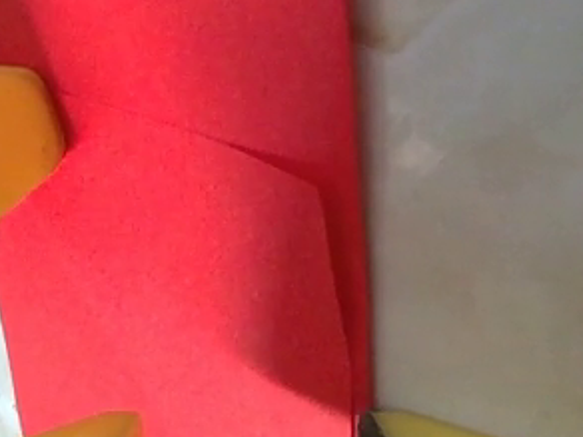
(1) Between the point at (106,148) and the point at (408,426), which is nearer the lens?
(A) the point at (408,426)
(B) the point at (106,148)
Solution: A
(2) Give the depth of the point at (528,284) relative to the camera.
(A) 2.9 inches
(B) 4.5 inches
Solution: A
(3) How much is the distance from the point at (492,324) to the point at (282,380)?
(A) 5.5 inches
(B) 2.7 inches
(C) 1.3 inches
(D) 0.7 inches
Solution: C
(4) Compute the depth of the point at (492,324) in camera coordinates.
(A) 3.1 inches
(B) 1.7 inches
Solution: A
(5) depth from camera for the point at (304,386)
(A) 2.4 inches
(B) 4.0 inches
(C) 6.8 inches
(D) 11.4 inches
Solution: B
